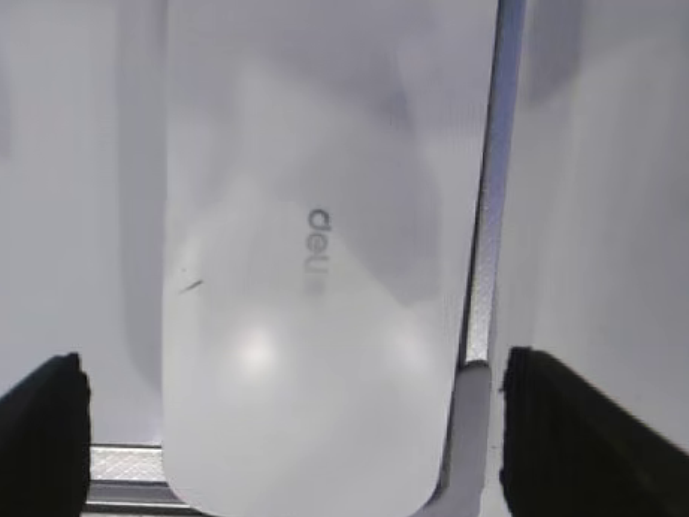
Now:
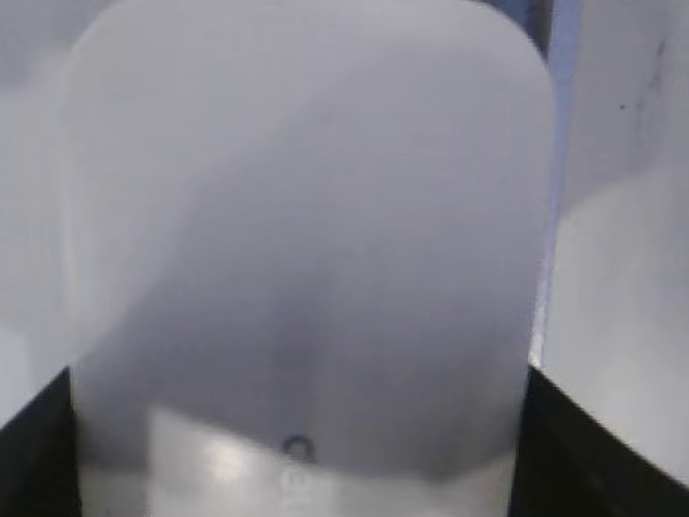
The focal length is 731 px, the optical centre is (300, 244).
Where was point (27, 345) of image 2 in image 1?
[84, 155]
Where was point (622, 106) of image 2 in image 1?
out of view
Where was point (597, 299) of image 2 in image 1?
[559, 130]
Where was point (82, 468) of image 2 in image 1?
on the gripper
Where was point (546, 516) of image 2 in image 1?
on the gripper
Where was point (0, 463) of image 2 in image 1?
on the gripper
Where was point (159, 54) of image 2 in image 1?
out of view
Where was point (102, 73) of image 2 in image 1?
out of view
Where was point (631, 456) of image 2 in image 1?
on the gripper
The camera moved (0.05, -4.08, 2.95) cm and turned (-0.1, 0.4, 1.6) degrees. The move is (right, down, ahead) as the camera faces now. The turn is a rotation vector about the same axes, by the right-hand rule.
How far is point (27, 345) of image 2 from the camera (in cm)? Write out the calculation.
Match in image 1: (84, 155)
Lens distortion: small
Without the rotation = (84, 155) rotated by (0.1, -0.4, -1.6) degrees = (76, 160)
Disparity in y = 160 − 345 = -185 px
Pixels from centre = 160 − 244 = -84 px
Depth = (focal length × move down − pixels from centre × move ahead) ÷ disparity = (731 × (-4.08) − (-84) × 2.95) ÷ (-185) = (-2982.48 − (-247.8)) ÷ (-185) = -2734.68 ÷ (-185) = 14.8 cm
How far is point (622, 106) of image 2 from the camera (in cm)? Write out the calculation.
Match in image 1: out of view, so can't triangulate
Estimated depth ≈ 13.7 cm
